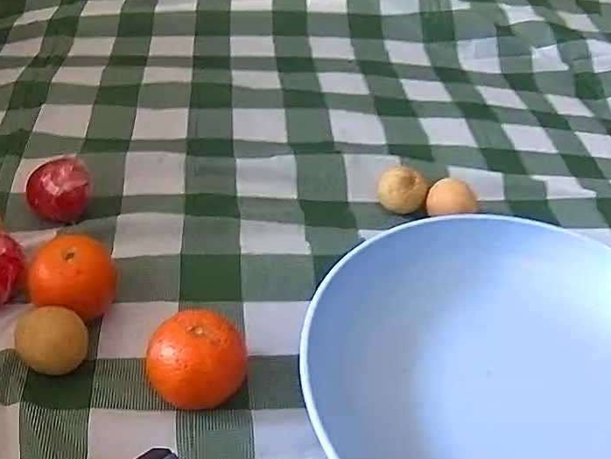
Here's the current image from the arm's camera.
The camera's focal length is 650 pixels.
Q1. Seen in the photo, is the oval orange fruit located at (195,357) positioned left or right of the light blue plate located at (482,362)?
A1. left

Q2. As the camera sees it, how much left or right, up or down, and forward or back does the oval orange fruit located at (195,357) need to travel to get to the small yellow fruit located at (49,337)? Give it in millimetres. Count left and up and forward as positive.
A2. [59, 6, -4]

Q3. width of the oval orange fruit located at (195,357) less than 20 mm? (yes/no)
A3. no

